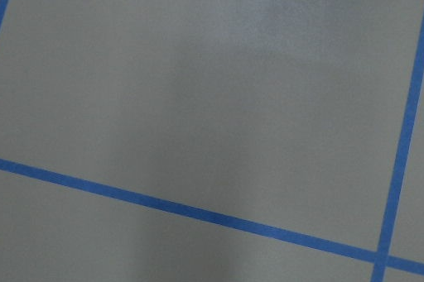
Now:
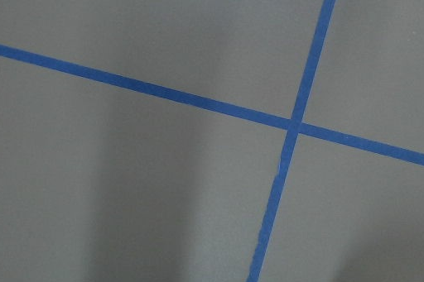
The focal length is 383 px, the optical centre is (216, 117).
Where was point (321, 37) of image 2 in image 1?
[402, 168]
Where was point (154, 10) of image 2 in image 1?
[234, 142]
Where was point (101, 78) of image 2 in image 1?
[182, 210]
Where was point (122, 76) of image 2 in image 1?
[203, 208]
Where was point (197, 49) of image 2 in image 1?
[278, 180]
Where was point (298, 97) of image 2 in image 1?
[383, 229]
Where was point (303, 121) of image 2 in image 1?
[390, 253]
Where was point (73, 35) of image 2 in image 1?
[154, 167]
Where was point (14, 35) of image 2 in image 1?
[96, 169]
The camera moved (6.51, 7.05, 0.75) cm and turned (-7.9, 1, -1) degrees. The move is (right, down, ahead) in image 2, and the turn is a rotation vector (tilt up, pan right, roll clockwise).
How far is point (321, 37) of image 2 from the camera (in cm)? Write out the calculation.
Match in image 1: (402, 168)
Lens distortion: small
With the camera's turn undone = (402, 168) rotated by (7.9, -1, 1) degrees = (392, 118)
Parallax in y = 118 − 37 = 81 px
Pixels from centre = 118 − 117 = 1 px
Depth = (focal length × move down − pixels from centre × move ahead) / parallax = (383 × 7.05 − 1 × 0.75) / 81 = (2700.15 − 0.75) / 81 = 2699.4 / 81 = 33.3 cm
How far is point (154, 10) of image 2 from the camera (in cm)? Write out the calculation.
Match in image 1: (234, 142)
Lens distortion: small
With the camera's turn undone = (234, 142) rotated by (7.9, -1, 1) degrees = (227, 89)
Parallax in y = 89 − 10 = 79 px
Pixels from centre = 89 − 117 = -28 px
Depth = (focal length × move down − pixels from centre × move ahead) / parallax = (383 × 7.05 − (-28) × 0.75) / 79 = (2700.15 − (-21)) / 79 = 2721.15 / 79 = 34.4 cm
